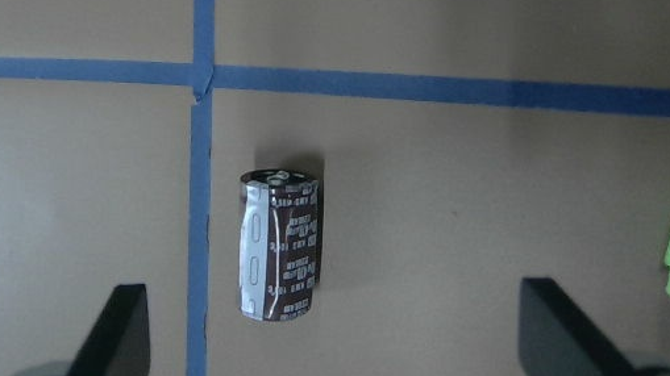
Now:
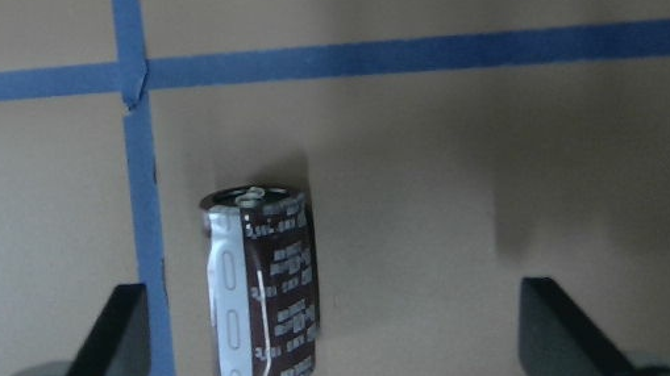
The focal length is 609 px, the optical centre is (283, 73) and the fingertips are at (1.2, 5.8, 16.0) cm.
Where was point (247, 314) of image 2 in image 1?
[265, 260]
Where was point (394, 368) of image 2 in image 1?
[369, 319]
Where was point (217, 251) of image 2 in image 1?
[249, 213]
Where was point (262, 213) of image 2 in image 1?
[285, 190]
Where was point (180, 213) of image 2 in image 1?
[226, 183]
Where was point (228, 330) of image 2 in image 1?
[250, 271]
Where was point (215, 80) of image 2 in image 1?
[263, 87]
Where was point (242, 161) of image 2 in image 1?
[277, 150]
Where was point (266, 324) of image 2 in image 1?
[278, 269]
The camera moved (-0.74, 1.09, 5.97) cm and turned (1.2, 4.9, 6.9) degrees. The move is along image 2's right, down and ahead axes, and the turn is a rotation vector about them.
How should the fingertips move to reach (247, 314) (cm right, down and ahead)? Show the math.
Match in image 1: (265, 260)
Lens distortion: small
Corrected for the turn = (265, 260) rotated by (-1.2, -4.9, -6.9) degrees = (236, 279)
Disparity in y = 279 - 314 = -35 px
Pixels from centre = 279 - 73 = 206 px
Depth = (focal length * move down - pixels from centre * move ahead) / disparity = (609 * 1.09 - 206 * 5.97) / (-35) = (663.81 - 1229.82) / (-35) = -566.01 / (-35) = 16.2 cm
Right of the camera = (x - centre x) * depth / focal length = (247 - 283) * 16.2 / 609 = -1.0 cm
Down from the camera = (y - centre y) * depth / focal length = (314 - 73) * 16.2 / 609 = 6.4 cm
Offset = (right, down, depth) - fingertips = (-1.0, 6.4, 16.2) - (1.2, 5.8, 16.0) = (-2.2, 0.6, 0.2) cm
Between the fingers? maybe
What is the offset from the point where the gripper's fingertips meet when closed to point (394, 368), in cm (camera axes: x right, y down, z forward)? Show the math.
Match in image 1: (369, 319)
Lens distortion: small
Corrected for the turn = (369, 319) rotated by (-1.2, -4.9, -6.9) degrees = (347, 322)
Disparity in x = 347 - 394 = -47 px
Pixels from centre = 347 - 283 = 64 px
Depth = (focal length * move right - pixels from centre * move ahead) / disparity = (609 * (-0.74) - 64 * 5.97) / (-47) = (-450.66 - 382.08) / (-47) = -832.74 / (-47) = 17.7 cm
Right of the camera = (x - centre x) * depth / focal length = (394 - 283) * 17.7 / 609 = 3.2 cm
Down from the camera = (y - centre y) * depth / focal length = (368 - 73) * 17.7 / 609 = 8.6 cm
Offset = (right, down, depth) - fingertips = (3.2, 8.6, 17.7) - (1.2, 5.8, 16.0) = (2.0, 2.8, 1.7) cm
Between the fingers? no
